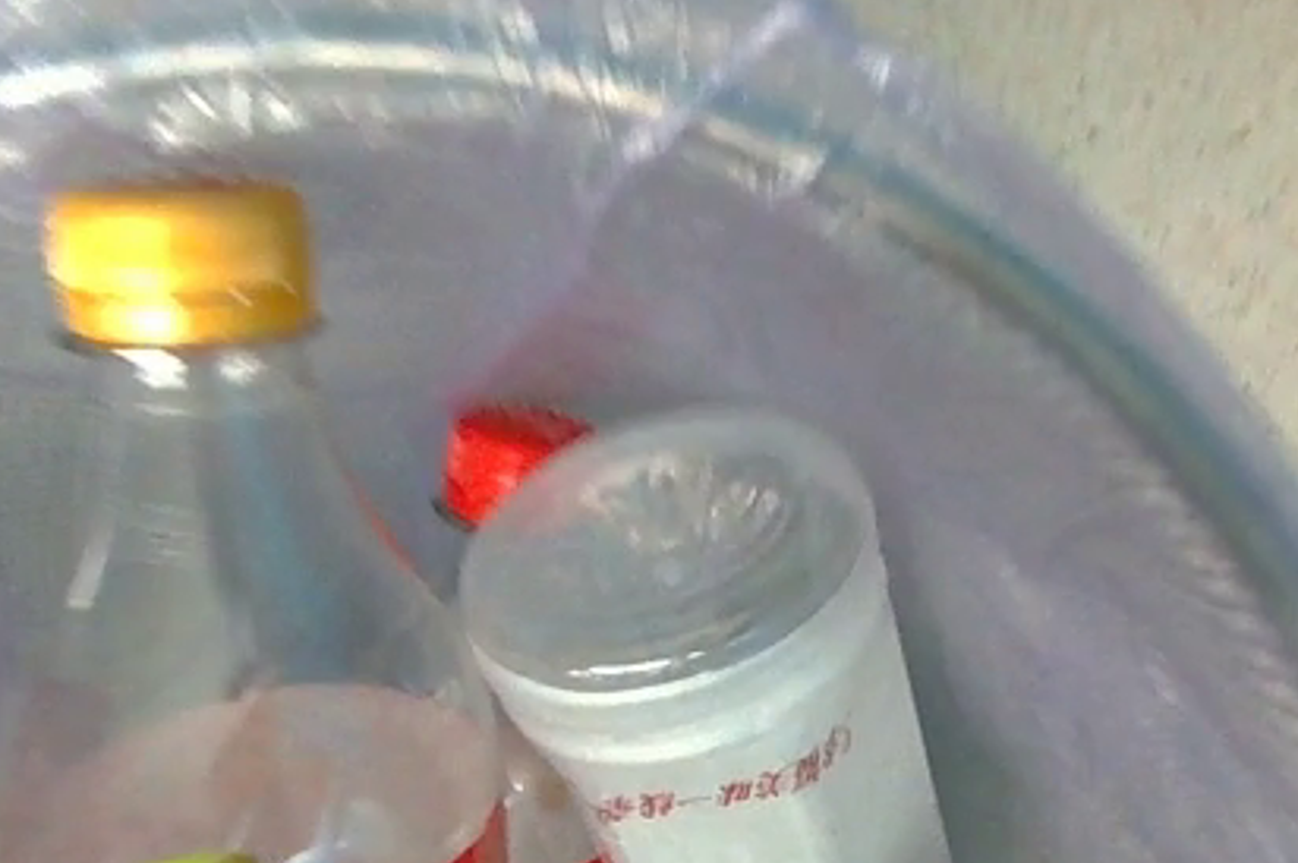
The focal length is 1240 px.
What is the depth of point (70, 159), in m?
0.151
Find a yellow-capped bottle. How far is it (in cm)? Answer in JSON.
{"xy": [259, 694], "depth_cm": 16.4}
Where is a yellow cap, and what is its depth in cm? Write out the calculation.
Position in the image: (155, 262)
Edges: (179, 184), (179, 344)
Span in pixels = 344 - 184 = 160 px
Actual span ~ 2.0 cm
Distance from the camera = focal length * actual span / span in pixels = 1240 * 2.0 / 160 = 15.5 cm
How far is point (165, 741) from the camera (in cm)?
15.9
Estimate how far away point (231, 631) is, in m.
0.164
